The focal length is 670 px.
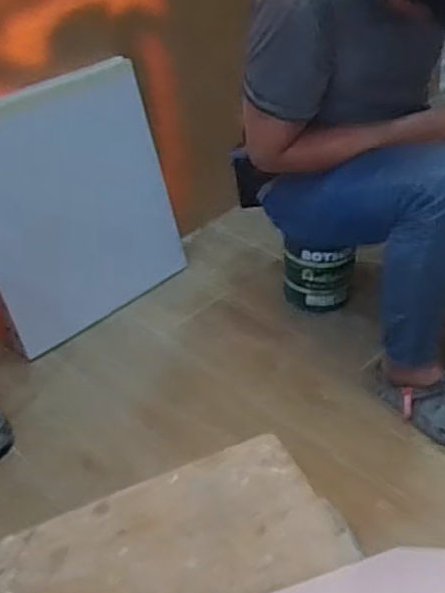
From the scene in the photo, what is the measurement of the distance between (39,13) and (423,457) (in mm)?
1135

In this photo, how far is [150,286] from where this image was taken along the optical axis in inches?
65.85

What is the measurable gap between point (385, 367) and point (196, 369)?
0.382 m

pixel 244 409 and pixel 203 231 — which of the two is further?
pixel 203 231

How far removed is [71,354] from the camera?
1443 mm

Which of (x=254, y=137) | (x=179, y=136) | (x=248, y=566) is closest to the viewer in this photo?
(x=248, y=566)

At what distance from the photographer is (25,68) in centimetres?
135.2

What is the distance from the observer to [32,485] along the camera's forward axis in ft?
3.851

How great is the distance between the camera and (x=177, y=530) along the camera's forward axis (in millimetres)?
724

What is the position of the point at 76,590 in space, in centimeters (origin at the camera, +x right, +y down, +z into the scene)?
(-15.0, 30.1, 67.7)

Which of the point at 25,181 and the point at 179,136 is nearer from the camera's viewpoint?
the point at 25,181

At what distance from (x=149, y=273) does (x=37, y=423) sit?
53.6 cm

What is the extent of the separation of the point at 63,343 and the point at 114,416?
329 mm

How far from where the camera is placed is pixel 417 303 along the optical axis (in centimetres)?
108.8

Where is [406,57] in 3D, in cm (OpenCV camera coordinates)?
(29.4, -38.1, 106.8)

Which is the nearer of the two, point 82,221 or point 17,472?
point 17,472

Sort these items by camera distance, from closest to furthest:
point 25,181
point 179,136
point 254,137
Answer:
point 254,137 < point 25,181 < point 179,136

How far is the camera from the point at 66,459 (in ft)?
3.949

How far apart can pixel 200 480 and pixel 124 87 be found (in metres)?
0.980

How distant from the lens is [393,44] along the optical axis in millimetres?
1043

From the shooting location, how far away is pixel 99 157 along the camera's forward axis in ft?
4.840

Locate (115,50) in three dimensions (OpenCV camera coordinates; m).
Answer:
(-0.236, -0.544, 1.485)

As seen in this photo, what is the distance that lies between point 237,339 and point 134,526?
744 millimetres
